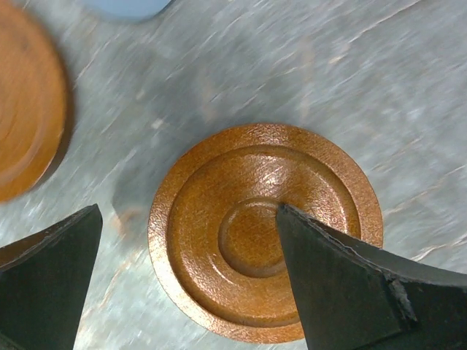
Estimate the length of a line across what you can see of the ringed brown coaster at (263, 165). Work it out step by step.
Physical size ≈ 10.6 cm
Opposite edges: (185, 313), (331, 143)
Size in pixels = √((331 - 185)² + (313 - 143)²) = 224 px
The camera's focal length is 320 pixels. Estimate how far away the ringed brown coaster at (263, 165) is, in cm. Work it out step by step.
Distance = focal length · physical size / size in pixels = 320 · 10.6 / 224 = 15.1 cm
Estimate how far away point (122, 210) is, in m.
0.167
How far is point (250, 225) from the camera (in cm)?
15.2
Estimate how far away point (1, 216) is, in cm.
17.5
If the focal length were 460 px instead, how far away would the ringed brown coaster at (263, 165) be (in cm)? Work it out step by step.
Distance = focal length · physical size / size in pixels = 460 · 10.6 / 224 = 21.8 cm
